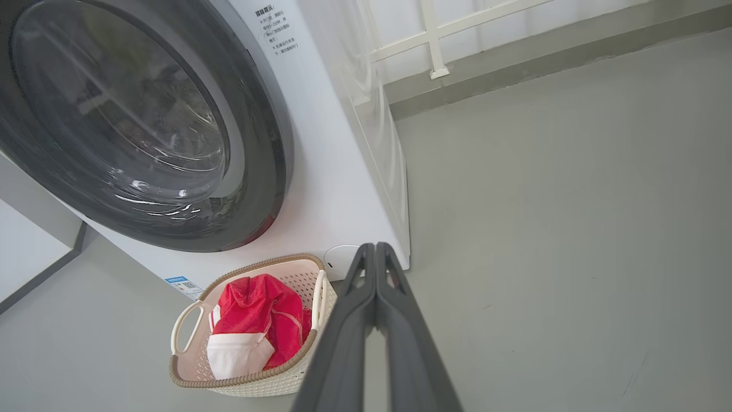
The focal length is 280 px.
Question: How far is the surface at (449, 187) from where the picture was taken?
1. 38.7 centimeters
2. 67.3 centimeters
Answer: 2. 67.3 centimeters

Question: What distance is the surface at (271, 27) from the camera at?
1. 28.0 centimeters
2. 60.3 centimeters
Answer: 1. 28.0 centimeters

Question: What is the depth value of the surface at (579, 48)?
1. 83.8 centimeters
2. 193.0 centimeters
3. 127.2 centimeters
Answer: 1. 83.8 centimeters

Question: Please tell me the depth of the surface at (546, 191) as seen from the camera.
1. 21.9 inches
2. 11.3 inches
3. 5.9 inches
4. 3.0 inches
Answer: 1. 21.9 inches

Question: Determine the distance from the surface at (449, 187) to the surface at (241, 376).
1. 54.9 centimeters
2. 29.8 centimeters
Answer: 1. 54.9 centimeters

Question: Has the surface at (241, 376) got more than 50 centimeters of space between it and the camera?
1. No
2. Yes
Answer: 1. No

